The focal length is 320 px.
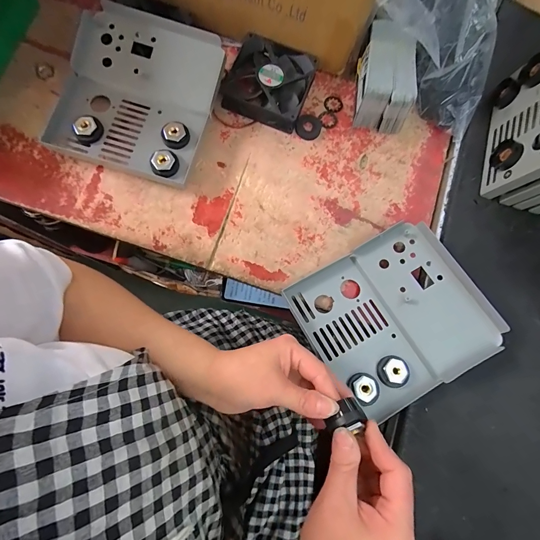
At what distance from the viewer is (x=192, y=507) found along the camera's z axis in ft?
0.733

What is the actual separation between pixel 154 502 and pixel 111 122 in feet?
1.189

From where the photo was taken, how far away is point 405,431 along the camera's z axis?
12.21 inches

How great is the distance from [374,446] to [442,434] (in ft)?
0.410

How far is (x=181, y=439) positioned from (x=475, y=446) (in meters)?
0.285

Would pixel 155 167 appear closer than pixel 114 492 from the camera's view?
No

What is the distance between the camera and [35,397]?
15.2cm

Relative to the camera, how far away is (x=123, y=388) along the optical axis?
19.7 cm

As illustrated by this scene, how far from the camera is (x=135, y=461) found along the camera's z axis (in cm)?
18.9

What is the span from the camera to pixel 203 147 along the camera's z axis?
14.60 inches

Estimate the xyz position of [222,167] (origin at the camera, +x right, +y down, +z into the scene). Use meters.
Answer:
(-0.055, -0.120, 0.369)

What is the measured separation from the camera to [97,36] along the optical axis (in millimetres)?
350

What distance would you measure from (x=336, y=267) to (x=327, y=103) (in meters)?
0.210

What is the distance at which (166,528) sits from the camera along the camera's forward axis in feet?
0.658

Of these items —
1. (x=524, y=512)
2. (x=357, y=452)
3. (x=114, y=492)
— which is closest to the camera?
(x=114, y=492)

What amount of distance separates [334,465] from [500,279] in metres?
0.271

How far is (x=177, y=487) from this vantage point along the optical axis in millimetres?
214

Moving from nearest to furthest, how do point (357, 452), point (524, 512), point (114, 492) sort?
1. point (114, 492)
2. point (357, 452)
3. point (524, 512)

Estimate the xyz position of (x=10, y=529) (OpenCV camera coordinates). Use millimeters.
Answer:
(-116, 116, 141)

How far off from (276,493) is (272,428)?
0.078 metres

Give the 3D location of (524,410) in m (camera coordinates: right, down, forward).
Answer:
(0.259, 0.143, 0.321)

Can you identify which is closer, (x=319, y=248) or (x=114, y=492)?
(x=114, y=492)

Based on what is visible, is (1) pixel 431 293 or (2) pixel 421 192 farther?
(2) pixel 421 192
